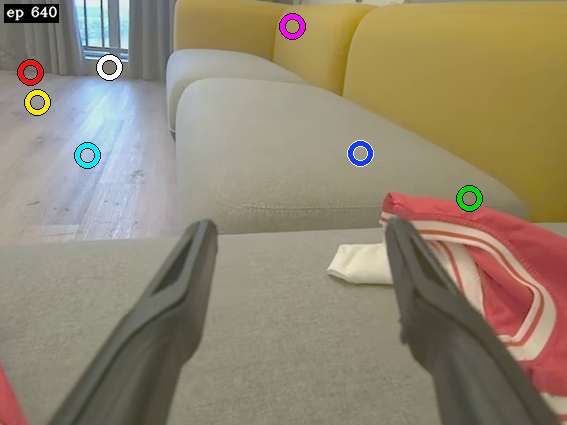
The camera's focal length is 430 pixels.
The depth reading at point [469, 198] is 0.70m.
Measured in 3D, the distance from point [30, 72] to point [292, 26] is 2.11m.
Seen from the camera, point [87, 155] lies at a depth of 1.67m.
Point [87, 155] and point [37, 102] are 0.99m apart.
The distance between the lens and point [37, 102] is 2.36m.
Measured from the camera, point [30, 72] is 3.17m away.
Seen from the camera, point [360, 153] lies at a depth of 0.77m.
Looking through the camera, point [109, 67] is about 3.33m away.
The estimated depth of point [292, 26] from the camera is 2.26m.
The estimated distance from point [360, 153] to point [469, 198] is 0.20m.
